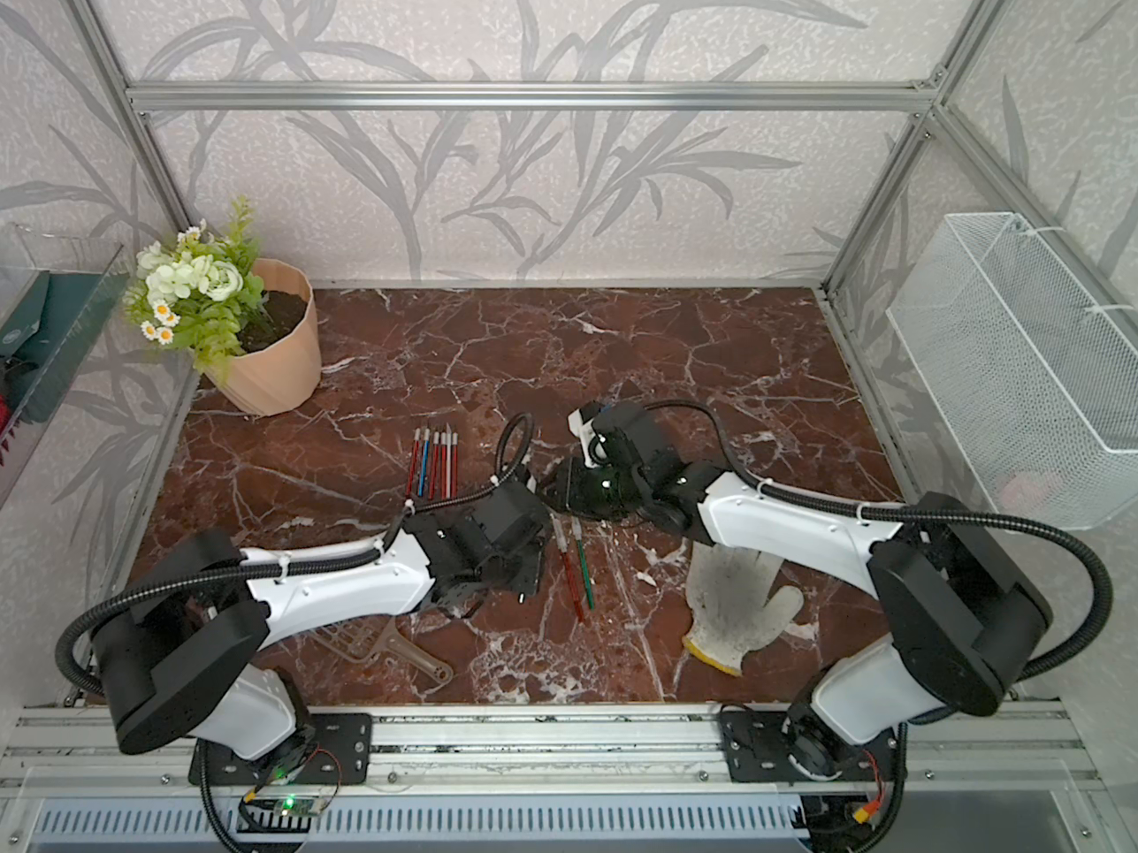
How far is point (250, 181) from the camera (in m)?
1.096
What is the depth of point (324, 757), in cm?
74.0
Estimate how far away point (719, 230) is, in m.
1.189
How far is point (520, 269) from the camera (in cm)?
125.3
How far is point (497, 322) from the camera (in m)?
1.176
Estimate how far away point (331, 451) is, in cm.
101.1
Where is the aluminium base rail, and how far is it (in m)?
(33, 752), 0.763 m
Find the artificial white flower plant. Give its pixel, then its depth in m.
(196, 284), 0.803 m
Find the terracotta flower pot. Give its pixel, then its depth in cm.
(279, 366), 91.5 cm
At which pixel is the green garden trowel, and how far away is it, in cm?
(56, 316), 75.4 cm
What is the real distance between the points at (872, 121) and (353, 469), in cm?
97.1
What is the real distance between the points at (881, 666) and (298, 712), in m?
0.537
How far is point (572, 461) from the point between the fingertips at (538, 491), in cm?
11.1
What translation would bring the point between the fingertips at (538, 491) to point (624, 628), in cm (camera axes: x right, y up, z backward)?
10.9, -16.9, 3.3
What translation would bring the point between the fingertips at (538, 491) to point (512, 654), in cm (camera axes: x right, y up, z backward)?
-3.7, -19.4, 5.3
